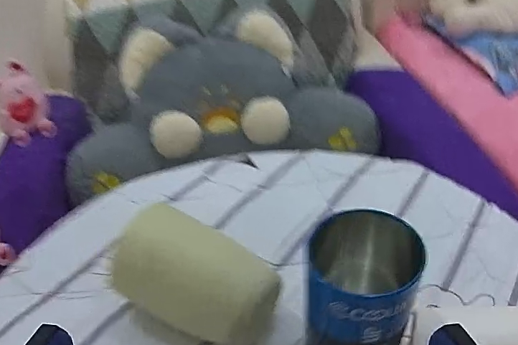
With the camera unmoved, the horizontal direction the pale green roll must move in to be centred is right.
Left/right direction to push the blue metal cup to the pale green roll: left.
Which way the grey plush moves to reach the blue metal cup, left or right in the image: right.
the depth move for the grey plush to reach the pale green roll, relative to the camera, is closer
